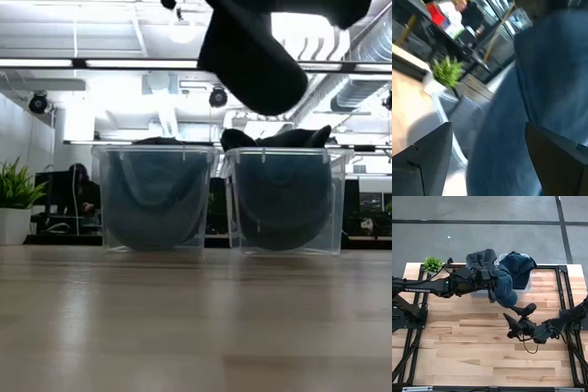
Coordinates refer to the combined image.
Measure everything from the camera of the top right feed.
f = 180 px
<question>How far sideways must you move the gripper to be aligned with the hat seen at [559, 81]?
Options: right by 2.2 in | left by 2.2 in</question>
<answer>right by 2.2 in</answer>
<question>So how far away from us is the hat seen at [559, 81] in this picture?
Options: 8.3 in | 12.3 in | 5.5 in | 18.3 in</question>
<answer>5.5 in</answer>
